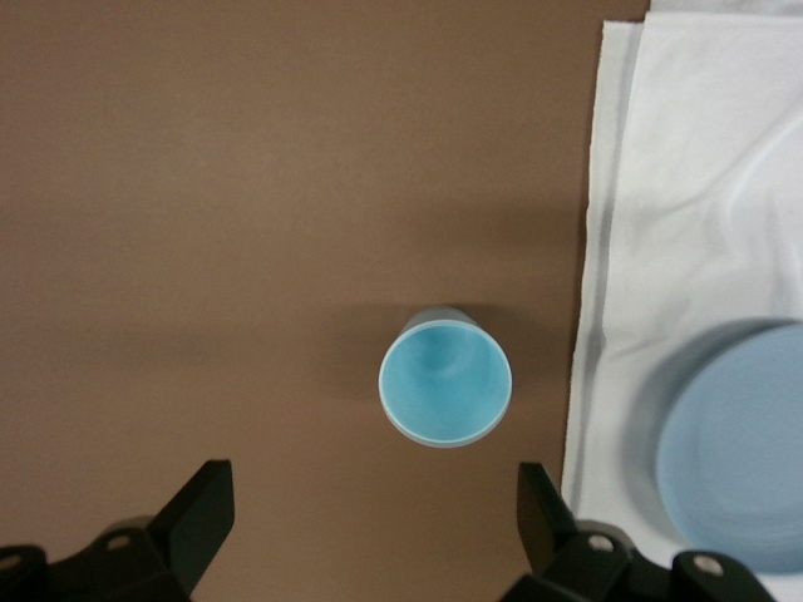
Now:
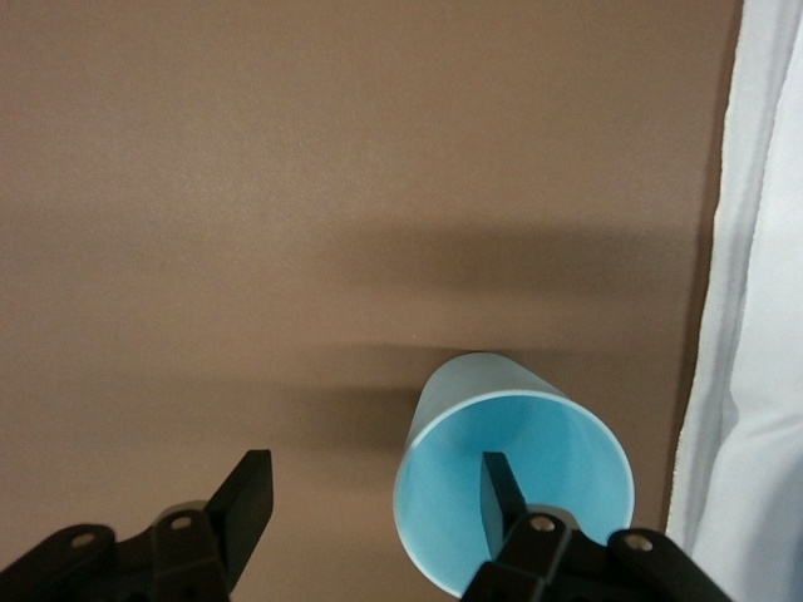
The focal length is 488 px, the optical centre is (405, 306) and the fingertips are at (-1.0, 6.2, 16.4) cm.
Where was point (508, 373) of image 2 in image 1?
[448, 314]
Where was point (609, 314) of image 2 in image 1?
[523, 277]
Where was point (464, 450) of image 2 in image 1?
[425, 365]
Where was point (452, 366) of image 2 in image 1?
[417, 313]
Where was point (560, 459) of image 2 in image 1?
[485, 370]
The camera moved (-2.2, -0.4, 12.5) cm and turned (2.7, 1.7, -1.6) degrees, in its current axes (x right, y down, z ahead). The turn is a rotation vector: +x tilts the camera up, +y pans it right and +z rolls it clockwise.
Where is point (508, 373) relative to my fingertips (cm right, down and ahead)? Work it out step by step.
Same point in image 1: (448, 314)
Lens distortion: small
Without the rotation = (448, 314) rotated by (-2.7, -1.7, 1.6) degrees = (433, 338)
Disparity in x = 433 − 508 = -75 px
Pixels from centre = 433 − 405 = 28 px
Depth = (focal length × move right − pixels from centre × move ahead) / disparity = (488 × (-2.2) − 28 × 12.5) / (-75) = (-1073.6 − 350) / (-75) = -1423.6 / (-75) = 19.0 cm
Right of the camera = (x − centre x) × depth / focal length = (508 − 405) × 19.0 / 488 = 4.0 cm
Down from the camera = (y − centre y) × depth / focal length = (373 − 306) × 19.0 / 488 = 2.6 cm
From the fingertips = (right, down, depth) − fingertips = (4.0, 2.6, 19.0) − (-1.0, 6.2, 16.4) = (5.0, -3.6, 2.6) cm
If I closed now, would that point be between the fingertips? no
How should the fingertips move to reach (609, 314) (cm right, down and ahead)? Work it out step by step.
Same point in image 1: (523, 277)
Lens distortion: small
Without the rotation = (523, 277) rotated by (-2.7, -1.7, 1.6) degrees = (508, 303)
Disparity in x = 508 − 609 = -101 px
Pixels from centre = 508 − 405 = 103 px
Depth = (focal length × move right − pixels from centre × move ahead) / disparity = (488 × (-2.2) − 103 × 12.5) / (-101) = (-1073.6 − 1287.5) / (-101) = -2361.1 / (-101) = 23.4 cm
Right of the camera = (x − centre x) × depth / focal length = (609 − 405) × 23.4 / 488 = 9.8 cm
Down from the camera = (y − centre y) × depth / focal length = (314 − 306) × 23.4 / 488 = 0.4 cm
From the fingertips = (right, down, depth) − fingertips = (9.8, 0.4, 23.4) − (-1.0, 6.2, 16.4) = (10.8, -5.8, 7.0) cm
If I closed now, would that point be between the fingertips? no
